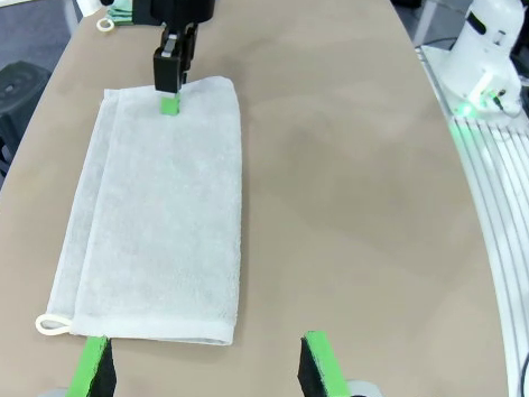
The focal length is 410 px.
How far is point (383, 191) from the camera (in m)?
0.444
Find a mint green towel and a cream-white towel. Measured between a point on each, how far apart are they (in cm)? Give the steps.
Mint green towel: pixel (119, 10), depth ~ 62.6 cm
Cream-white towel: pixel (159, 217), depth ~ 43.3 cm
Difference across the image ~ 39.2 cm
Depth difference = 62.6 - 43.3 = 19.3 cm
Straight-line distance = sqrt(difference across the image**2 + depth difference**2) = sqrt(39.2**2 + 19.3**2) = 43.7 cm
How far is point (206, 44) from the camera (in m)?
0.584
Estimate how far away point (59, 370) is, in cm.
35.6
